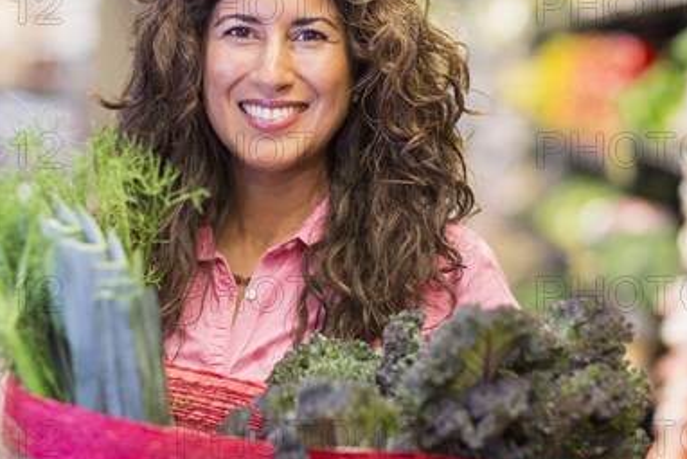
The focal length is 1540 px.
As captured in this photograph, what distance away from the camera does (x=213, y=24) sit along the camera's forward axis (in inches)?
90.1

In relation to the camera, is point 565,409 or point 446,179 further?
point 446,179

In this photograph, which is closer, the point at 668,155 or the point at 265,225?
the point at 265,225

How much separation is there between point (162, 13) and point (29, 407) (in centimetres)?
88

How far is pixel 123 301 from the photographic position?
1.59 meters

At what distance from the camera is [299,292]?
2.28 meters

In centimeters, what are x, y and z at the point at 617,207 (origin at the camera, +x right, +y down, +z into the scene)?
(103, -8, 575)

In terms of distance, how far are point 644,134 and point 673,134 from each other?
299 millimetres

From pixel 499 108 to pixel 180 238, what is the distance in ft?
23.1

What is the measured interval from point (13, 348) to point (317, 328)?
66cm

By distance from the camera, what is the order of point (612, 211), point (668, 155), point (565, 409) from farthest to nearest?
point (612, 211)
point (668, 155)
point (565, 409)

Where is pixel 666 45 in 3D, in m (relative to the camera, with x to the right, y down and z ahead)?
(1.30, -0.74, 6.14)

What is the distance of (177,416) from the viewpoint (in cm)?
195

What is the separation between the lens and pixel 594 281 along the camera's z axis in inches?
224

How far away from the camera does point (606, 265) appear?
5.38m

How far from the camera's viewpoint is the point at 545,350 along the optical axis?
166cm

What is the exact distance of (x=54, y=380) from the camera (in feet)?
5.55

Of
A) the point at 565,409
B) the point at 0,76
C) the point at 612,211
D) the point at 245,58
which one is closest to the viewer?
the point at 565,409

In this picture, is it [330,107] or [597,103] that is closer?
[330,107]

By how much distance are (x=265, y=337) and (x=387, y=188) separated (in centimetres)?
30

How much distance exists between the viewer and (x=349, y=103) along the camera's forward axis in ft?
7.71

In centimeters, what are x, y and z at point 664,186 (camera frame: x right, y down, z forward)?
(122, -16, 582)

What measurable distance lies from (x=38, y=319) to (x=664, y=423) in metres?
3.11
